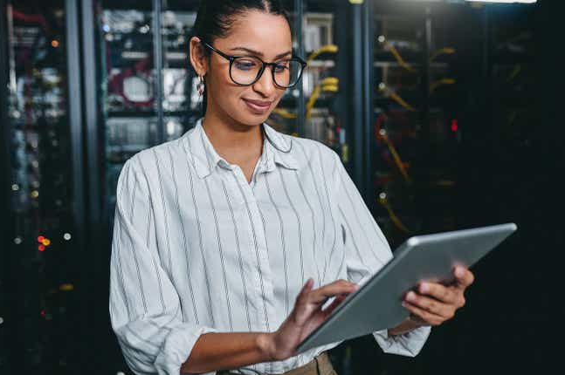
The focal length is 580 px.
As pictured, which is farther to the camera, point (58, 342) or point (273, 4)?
point (58, 342)

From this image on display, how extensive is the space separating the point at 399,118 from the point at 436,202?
1.45 ft

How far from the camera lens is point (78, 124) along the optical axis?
2.38 m

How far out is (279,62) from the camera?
0.93 metres

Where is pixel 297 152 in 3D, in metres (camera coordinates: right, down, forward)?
(0.03, -0.06, 1.06)

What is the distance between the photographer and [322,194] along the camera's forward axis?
103 cm

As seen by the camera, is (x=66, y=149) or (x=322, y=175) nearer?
(x=322, y=175)

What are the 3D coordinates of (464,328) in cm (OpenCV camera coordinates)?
(84, 65, 267)

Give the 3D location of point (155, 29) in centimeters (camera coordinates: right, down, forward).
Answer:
(-53, -65, 242)

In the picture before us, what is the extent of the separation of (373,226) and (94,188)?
1.64 m

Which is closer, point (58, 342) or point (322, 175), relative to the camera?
point (322, 175)

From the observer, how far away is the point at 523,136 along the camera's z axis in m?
2.83

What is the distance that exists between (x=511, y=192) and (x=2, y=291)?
2.27 m

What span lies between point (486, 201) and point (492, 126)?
0.36 m

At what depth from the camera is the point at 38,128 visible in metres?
2.43

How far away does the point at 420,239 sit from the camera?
0.61m

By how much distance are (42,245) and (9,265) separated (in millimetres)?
144

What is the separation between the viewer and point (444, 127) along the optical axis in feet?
9.19

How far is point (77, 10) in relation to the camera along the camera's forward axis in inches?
93.2

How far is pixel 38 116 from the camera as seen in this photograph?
2.43 m

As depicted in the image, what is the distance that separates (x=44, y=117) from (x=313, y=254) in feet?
6.00
